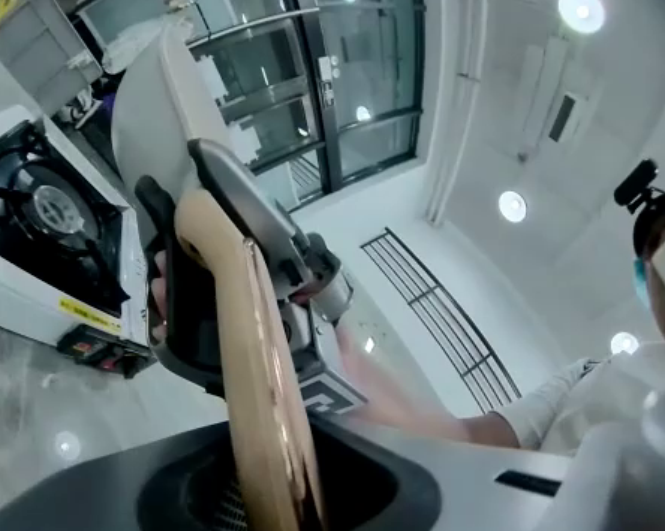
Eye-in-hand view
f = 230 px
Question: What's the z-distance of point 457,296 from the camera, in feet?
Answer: Along the camera's viewing axis, point 457,296 is 12.6 ft out.

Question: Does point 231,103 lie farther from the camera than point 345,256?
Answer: no

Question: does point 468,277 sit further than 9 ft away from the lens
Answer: yes

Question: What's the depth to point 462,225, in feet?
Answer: The camera's distance to point 462,225 comes out to 14.3 ft.

